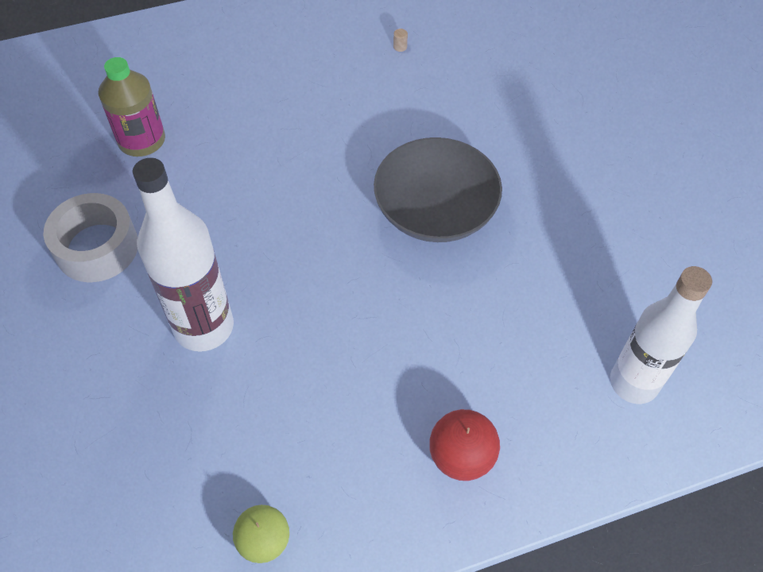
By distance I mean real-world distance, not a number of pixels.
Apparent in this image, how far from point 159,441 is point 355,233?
0.370m

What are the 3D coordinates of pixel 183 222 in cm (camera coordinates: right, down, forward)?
(-20.3, -6.5, 86.3)

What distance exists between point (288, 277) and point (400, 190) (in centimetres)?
20.0

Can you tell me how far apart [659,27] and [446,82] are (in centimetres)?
36.7

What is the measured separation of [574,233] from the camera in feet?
3.728

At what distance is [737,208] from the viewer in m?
1.161

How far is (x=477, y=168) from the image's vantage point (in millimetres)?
1159

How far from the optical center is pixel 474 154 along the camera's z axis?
1.155 m

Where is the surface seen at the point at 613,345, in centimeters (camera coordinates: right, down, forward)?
(28.8, 7.4, 104.7)

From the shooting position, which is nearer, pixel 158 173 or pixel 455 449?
pixel 158 173

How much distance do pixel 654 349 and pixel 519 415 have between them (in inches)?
7.17

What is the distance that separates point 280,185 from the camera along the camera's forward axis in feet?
3.861

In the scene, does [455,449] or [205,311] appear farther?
[205,311]

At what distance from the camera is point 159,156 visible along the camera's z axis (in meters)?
1.203

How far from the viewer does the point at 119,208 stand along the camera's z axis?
1094mm

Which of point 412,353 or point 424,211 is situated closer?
point 412,353

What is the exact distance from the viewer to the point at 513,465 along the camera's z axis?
3.163 ft

